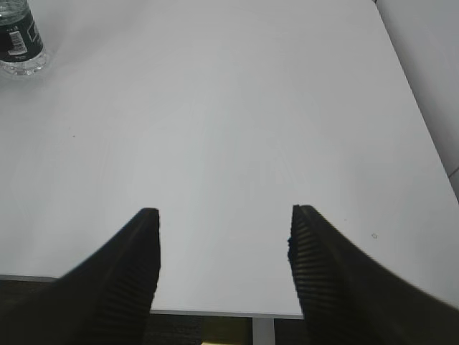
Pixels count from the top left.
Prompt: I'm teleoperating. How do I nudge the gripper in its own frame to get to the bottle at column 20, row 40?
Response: left: 22.5 cm, up: 3.0 cm and forward: 32.2 cm

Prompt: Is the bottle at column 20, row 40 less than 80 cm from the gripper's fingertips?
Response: yes

